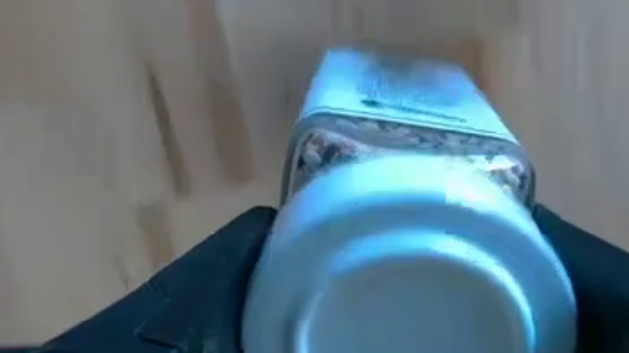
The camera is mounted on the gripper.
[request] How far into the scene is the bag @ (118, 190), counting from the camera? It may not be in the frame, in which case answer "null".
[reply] null
[request] Find the white-lidded spice jar and give the pixel. It may not be in the frame, in which case answer "null".
[reply] (406, 287)
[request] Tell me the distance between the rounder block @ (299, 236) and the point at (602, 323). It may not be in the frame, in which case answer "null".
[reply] null
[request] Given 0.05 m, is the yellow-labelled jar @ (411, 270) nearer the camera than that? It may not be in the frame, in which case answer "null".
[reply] null
